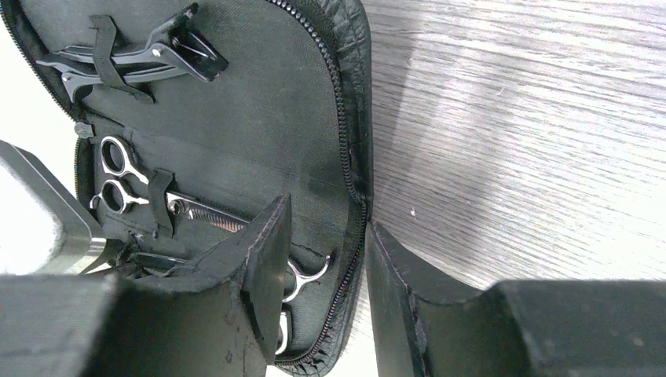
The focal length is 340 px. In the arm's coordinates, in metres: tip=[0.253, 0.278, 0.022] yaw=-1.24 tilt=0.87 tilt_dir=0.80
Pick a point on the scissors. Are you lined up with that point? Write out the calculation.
Scissors: pixel (118, 170)
Spot straight below the gripper: (330, 227)
Gap right in the picture ≈ -0.142 m
Gap up in the picture ≈ 0.019 m
Picture right, in the arm's axes = (cos(yaw), sin(yaw)) = (cos(-1.24), sin(-1.24)) = (0.325, -0.946)
Picture up, in the arm's axes = (-sin(yaw), cos(yaw)) = (0.946, 0.325)
Move = gap right × picture right + gap up × picture up = -0.142 × (0.325, -0.946) + 0.019 × (0.946, 0.325) = (-0.028, 0.141) m
Goal = tip + move = (0.253, 0.278) + (-0.028, 0.141) = (0.225, 0.419) m
Length of the move = √((-0.028)² + 0.141²) = 0.144 m
Lined up (within 0.02 m)? 0.144 ≥ 0.02, so no
